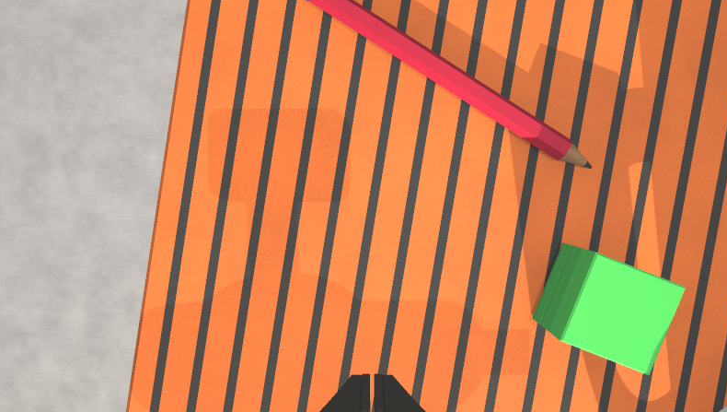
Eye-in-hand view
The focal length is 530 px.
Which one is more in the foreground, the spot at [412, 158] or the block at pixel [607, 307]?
The block at pixel [607, 307]
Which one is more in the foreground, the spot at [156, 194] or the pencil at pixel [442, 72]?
The pencil at pixel [442, 72]
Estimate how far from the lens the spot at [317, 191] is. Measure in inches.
About 8 in
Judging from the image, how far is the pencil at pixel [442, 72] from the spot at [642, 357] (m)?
About 0.12 m
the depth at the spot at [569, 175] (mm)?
About 205 mm
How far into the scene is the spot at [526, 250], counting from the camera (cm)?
About 21 cm
